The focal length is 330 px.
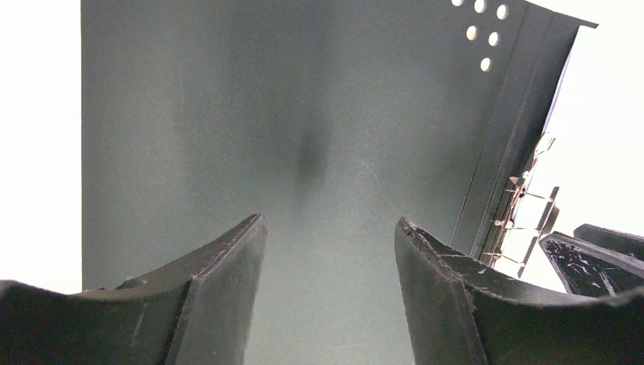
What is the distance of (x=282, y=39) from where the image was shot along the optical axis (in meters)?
0.18

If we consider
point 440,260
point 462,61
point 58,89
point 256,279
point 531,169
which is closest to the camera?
point 440,260

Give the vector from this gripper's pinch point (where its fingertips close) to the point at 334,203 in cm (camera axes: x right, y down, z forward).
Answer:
(0.5, -0.6, 6.3)

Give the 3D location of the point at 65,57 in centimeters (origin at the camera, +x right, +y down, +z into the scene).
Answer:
(-13.2, -6.3, 16.4)

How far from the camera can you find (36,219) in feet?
0.60

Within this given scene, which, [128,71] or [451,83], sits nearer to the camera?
[128,71]

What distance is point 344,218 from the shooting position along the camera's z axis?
0.22m

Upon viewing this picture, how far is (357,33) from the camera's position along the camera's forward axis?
0.18 meters

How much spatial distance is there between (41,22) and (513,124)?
0.893ft

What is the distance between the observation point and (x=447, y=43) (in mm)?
194

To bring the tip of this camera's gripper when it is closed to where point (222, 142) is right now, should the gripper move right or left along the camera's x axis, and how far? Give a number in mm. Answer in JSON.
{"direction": "left", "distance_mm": 60}

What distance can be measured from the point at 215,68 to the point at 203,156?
0.163 feet

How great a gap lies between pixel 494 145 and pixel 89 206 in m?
0.25

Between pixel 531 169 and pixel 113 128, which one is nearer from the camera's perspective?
pixel 113 128

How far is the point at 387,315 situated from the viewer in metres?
0.25

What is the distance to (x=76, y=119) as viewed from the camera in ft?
0.57

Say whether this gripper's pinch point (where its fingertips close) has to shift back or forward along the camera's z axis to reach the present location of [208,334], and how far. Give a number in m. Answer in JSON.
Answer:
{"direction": "back", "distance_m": 0.067}

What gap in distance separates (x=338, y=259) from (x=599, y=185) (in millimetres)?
203

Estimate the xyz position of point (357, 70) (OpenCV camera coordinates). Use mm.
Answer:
(17, -65, 190)

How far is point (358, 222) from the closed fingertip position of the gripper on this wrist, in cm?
7.3

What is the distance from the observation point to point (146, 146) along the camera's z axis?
18.3 cm

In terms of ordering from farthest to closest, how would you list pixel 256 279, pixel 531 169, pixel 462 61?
pixel 531 169 → pixel 462 61 → pixel 256 279

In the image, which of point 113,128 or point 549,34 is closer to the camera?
point 113,128

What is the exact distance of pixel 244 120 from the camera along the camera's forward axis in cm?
18.8

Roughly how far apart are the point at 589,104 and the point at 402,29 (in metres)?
0.14

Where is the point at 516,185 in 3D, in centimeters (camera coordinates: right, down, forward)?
(13.4, 0.2, 23.0)

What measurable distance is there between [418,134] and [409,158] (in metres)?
0.02
